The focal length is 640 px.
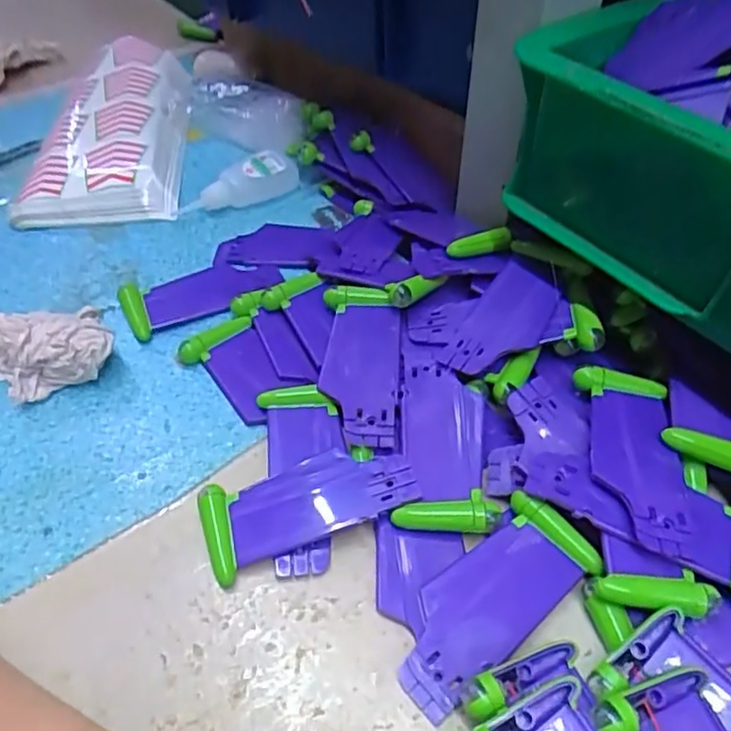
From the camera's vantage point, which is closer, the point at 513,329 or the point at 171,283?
the point at 513,329

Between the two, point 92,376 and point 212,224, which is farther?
point 212,224

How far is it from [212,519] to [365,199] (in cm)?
23.0

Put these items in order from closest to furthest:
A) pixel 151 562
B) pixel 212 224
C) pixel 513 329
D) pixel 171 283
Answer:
1. pixel 151 562
2. pixel 513 329
3. pixel 171 283
4. pixel 212 224

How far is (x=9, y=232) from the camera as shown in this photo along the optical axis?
0.414 metres

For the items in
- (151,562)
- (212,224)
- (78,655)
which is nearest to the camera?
(78,655)

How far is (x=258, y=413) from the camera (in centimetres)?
30.7

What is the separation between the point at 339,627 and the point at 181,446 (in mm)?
114

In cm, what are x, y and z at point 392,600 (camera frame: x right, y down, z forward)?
(1.1, 9.2, 25.0)

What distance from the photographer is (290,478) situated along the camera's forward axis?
27.9cm

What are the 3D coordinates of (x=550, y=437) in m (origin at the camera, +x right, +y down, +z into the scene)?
(0.081, 0.032, 0.279)

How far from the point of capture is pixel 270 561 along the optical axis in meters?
0.263

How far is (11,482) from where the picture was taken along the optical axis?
0.958 feet

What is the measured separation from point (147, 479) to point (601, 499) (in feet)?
0.646

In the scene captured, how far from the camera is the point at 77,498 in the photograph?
284 mm

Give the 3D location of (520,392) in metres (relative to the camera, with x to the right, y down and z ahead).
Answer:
(0.072, 0.013, 0.295)

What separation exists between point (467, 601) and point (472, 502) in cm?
4.0

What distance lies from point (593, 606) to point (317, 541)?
0.363ft

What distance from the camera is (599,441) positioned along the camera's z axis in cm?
26.9

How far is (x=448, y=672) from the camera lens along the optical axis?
23.1 centimetres

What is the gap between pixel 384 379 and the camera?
0.305 m

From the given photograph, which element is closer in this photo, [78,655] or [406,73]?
[78,655]

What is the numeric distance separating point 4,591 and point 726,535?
0.937 ft
